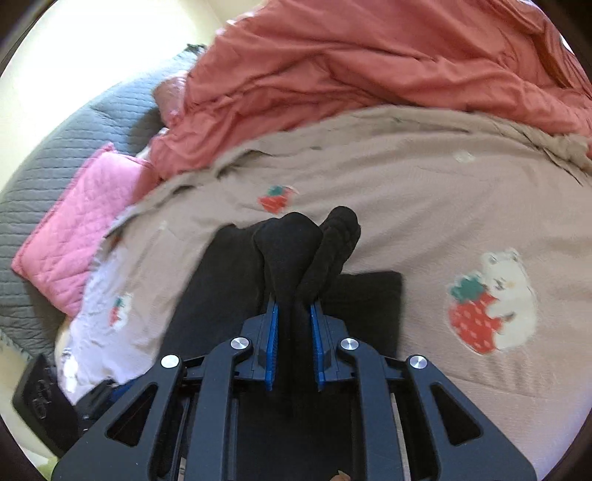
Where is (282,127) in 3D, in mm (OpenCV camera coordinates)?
(-26, -252, 444)

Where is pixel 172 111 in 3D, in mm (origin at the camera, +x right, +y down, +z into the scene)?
(-605, -657, 866)

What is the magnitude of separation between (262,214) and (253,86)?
298mm

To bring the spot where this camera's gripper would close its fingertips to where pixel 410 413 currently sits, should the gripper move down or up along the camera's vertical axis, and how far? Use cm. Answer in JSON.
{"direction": "down", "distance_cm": 1.8}

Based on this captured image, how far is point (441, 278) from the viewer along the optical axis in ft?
0.556

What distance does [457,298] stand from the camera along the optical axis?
152 mm

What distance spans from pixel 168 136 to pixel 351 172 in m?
0.548

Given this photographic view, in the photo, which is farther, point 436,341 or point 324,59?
point 324,59

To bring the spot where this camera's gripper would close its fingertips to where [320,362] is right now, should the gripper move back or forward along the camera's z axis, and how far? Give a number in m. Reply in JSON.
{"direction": "back", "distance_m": 0.056}

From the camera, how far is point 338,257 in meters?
0.120

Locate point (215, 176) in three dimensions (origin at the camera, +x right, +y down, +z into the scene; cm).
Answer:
(-18.0, -15.3, 47.9)

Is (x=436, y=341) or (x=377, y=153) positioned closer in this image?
(x=436, y=341)

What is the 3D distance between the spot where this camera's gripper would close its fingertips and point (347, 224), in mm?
56

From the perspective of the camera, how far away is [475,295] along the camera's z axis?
0.469 ft

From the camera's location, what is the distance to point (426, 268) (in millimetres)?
182

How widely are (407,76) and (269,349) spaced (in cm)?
41.4

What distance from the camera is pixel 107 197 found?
2.008 ft

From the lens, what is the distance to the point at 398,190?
0.814ft

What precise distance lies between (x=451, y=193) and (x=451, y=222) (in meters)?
0.046

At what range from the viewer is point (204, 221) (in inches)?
15.05

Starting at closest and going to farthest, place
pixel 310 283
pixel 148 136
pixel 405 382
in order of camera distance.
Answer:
pixel 405 382 < pixel 310 283 < pixel 148 136

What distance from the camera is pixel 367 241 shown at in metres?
0.228

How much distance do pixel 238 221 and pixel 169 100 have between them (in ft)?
3.250

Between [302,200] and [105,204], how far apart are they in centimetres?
77.0

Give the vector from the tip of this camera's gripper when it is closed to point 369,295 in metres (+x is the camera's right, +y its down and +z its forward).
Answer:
(0.058, 0.005, 0.041)

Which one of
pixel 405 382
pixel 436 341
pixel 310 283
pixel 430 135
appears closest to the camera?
pixel 405 382

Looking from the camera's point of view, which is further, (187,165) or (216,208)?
(187,165)
